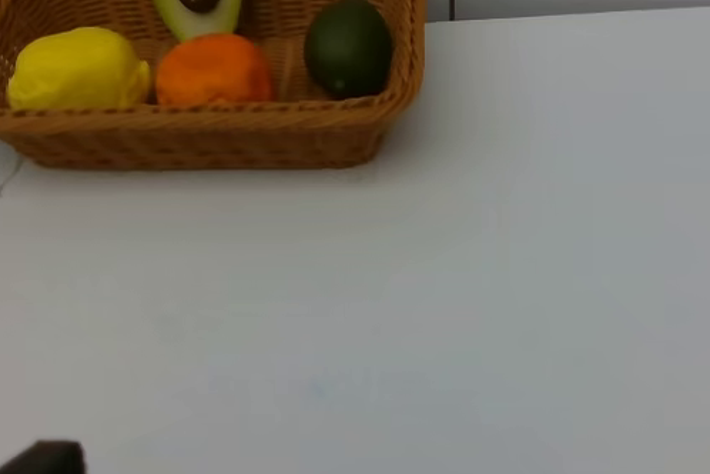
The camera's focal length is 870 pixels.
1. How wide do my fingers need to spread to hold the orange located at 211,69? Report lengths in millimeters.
~69 mm
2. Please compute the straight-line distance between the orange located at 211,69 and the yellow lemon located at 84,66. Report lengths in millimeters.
~80 mm
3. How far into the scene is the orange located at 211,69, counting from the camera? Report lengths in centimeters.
~53.5 cm
